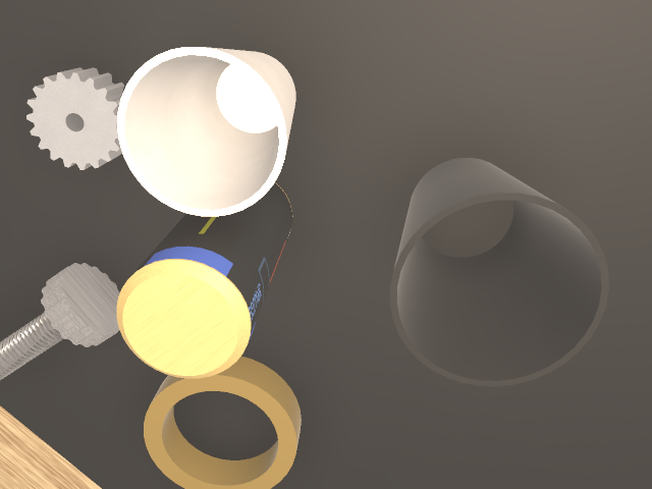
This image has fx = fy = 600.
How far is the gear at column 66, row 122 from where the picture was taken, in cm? 32.4 cm
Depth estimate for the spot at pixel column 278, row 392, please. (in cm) 38.6 cm
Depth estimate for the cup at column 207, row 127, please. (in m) 0.311 m
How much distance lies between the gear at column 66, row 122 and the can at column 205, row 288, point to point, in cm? 15.6 cm
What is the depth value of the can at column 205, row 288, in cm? 22.8 cm
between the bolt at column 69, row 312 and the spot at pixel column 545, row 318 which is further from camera The bolt at column 69, row 312
